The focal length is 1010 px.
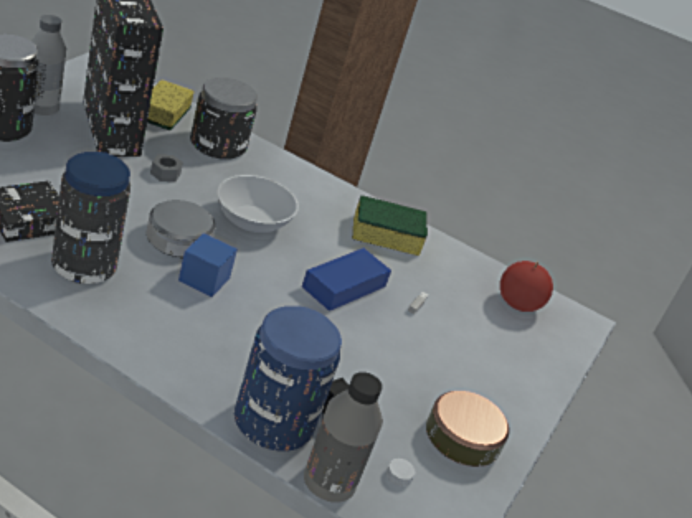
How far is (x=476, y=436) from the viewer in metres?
1.097

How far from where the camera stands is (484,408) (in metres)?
1.136

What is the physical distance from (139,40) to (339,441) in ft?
2.046

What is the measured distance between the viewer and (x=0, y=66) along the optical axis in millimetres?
1287

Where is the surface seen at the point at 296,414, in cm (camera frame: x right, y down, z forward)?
(-5.0, 15.5, 101.3)

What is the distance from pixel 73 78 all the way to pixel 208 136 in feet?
0.895

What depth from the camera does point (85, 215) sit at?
1104 millimetres

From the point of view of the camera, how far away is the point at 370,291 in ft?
4.266

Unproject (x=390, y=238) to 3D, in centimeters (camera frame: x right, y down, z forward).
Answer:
(6.0, -2.8, 138.5)

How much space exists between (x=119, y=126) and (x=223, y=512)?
3.494ft

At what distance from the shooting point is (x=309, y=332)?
100.6 cm

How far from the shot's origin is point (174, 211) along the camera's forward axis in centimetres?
127.2

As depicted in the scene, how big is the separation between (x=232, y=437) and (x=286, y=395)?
9.4cm

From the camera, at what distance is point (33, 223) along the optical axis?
47.09 inches
